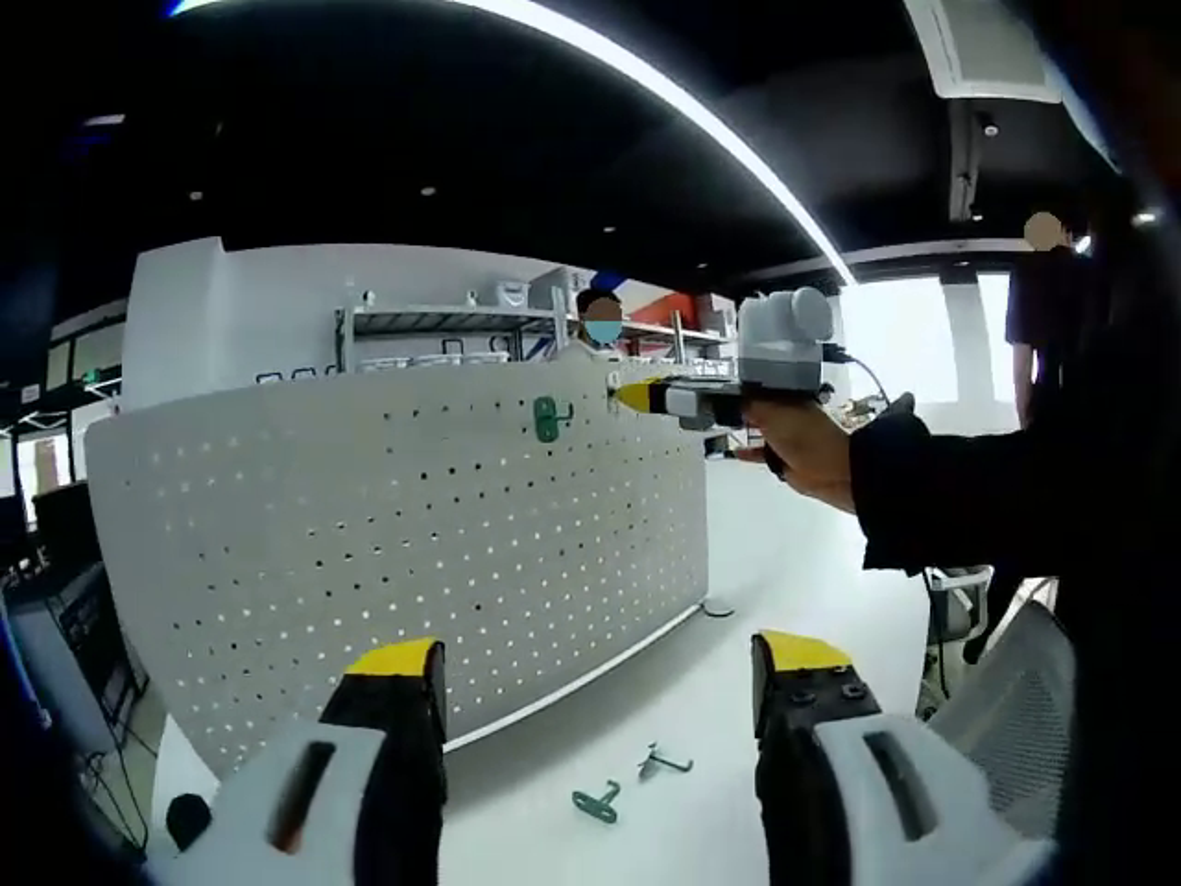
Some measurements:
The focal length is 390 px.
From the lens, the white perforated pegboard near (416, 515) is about 296 mm away.
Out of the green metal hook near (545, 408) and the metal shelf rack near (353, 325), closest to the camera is the green metal hook.
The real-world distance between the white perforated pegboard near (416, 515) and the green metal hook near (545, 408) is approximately 159 mm.
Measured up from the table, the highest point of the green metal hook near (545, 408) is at 332 mm.
